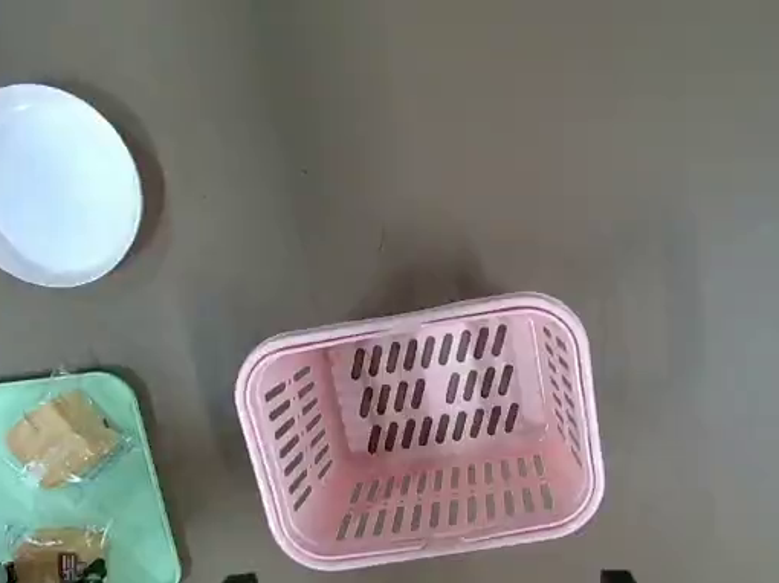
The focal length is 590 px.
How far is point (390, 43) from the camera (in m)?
0.536
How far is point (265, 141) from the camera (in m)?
0.559
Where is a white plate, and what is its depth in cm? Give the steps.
Position in the image: (60, 199)
Endpoints: (59, 90), (59, 286)
Span in the image = 286 - 90 = 196 px
Physical span: about 18.3 cm
Distance = focal length * physical span / span in the image = 590 * 18.3 / 196 = 55.1 cm
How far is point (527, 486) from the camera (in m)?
0.546
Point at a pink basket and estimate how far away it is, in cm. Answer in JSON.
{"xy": [426, 434], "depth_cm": 62.4}
